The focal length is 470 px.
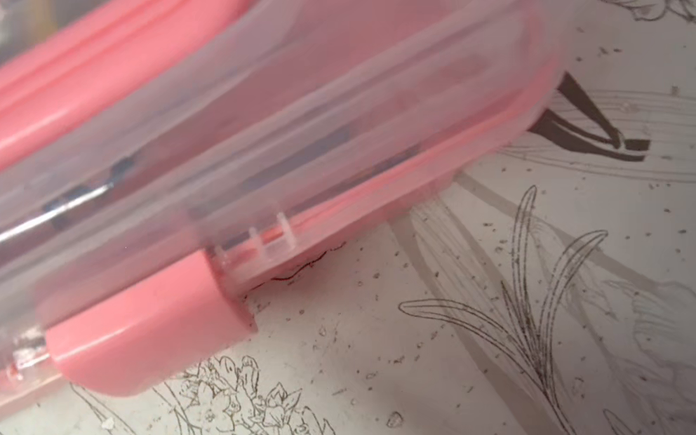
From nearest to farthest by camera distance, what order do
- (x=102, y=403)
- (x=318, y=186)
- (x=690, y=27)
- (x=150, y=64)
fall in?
(x=150, y=64) < (x=318, y=186) < (x=102, y=403) < (x=690, y=27)

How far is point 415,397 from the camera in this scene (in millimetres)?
194

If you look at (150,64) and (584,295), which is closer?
(150,64)

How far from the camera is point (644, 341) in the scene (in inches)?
8.11

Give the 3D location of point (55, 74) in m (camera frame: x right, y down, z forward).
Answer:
(-0.057, -0.027, 0.087)

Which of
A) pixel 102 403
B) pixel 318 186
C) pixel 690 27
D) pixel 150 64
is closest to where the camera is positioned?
pixel 150 64

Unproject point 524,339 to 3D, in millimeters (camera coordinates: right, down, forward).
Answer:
(67, 46, 203)

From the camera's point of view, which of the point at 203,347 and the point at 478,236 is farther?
the point at 478,236

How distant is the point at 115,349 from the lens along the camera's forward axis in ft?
0.35

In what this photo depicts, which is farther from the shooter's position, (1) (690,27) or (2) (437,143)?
(1) (690,27)

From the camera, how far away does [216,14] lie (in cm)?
9.3

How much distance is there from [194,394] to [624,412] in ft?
0.55

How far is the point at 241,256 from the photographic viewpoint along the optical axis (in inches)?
4.79

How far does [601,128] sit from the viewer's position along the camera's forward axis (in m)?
0.23

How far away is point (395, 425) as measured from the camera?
0.624 ft

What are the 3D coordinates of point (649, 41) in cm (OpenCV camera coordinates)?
(12.2, -6.6, 24.1)

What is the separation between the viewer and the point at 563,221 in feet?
0.71

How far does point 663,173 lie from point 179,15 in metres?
0.21

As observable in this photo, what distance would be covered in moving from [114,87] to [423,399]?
0.16m

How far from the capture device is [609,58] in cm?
23.8

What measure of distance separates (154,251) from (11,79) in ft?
0.15

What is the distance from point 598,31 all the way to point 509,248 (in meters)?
0.10

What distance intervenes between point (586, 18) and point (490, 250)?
4.18 inches
